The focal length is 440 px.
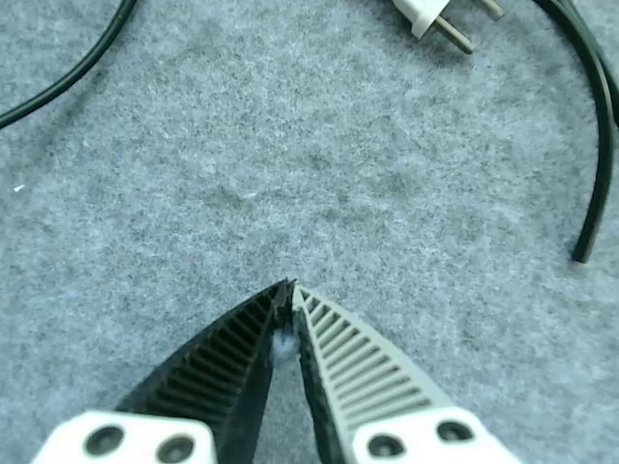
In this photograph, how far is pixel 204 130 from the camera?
0.150 metres

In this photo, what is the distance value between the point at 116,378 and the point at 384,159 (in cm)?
11.5

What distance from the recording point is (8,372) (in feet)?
0.475

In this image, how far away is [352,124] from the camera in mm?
150

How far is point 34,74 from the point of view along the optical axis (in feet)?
0.497

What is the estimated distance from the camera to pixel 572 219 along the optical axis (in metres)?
0.147

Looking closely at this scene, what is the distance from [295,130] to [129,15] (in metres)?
0.071

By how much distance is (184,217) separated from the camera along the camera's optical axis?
0.486ft

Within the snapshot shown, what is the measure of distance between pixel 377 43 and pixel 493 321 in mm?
102

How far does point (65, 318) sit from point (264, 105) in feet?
0.321

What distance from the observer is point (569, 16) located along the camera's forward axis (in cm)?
14.5

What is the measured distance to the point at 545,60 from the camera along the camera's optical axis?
0.151 m

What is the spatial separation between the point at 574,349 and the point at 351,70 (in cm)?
12.0

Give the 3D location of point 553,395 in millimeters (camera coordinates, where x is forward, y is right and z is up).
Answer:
(144, 81, -53)

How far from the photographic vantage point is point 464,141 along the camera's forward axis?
149 millimetres

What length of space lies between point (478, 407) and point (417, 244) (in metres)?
0.057

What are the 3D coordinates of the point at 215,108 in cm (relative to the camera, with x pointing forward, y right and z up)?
(15.1, -3.2, 4.3)

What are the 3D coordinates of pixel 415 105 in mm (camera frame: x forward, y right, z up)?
(150, 37, 44)
